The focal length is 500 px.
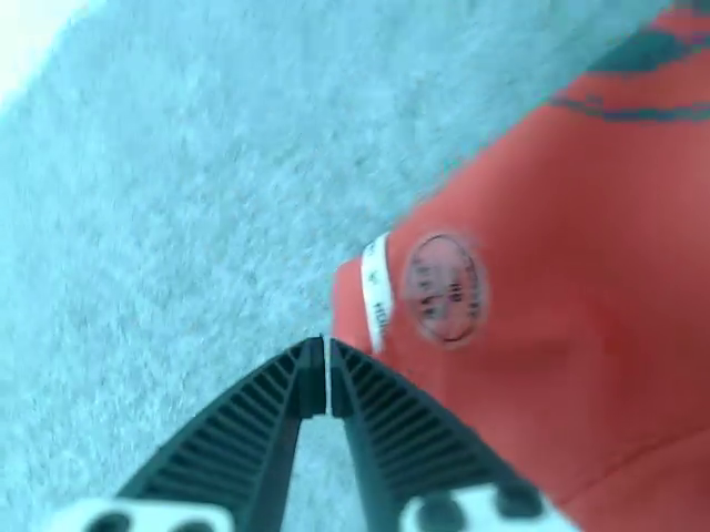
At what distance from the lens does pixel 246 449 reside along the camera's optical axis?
0.092m

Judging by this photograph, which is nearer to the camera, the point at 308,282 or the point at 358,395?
the point at 358,395

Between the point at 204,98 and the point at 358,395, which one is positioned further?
the point at 204,98

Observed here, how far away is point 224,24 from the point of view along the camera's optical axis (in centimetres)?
26.8

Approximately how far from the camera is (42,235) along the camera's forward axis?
0.302 metres

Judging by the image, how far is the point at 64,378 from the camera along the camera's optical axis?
0.893 ft

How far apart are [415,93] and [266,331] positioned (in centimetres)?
12.1

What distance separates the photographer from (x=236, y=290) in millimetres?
232

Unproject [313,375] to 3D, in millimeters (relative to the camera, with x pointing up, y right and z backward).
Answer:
(-26, -10, -121)

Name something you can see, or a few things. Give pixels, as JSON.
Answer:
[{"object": "white tag", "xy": [376, 293]}]

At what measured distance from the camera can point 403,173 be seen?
20.6 centimetres

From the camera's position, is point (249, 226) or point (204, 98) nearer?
point (249, 226)

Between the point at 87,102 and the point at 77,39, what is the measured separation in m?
0.053

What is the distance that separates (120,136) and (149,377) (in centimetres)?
13.9

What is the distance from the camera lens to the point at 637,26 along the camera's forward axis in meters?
0.177

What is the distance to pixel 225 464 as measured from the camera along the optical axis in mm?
87

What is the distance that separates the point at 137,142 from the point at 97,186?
3.6cm

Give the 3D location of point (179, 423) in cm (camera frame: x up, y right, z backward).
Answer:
(-7.2, -8.0, -23.2)
